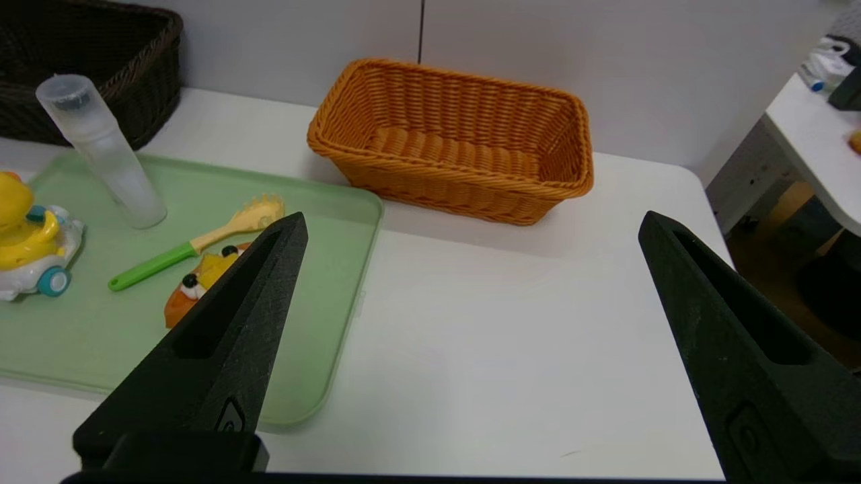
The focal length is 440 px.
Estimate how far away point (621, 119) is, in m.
0.565
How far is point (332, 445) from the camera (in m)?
0.329
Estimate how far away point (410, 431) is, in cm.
34.1
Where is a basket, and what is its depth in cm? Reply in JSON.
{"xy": [461, 143], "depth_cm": 57.1}
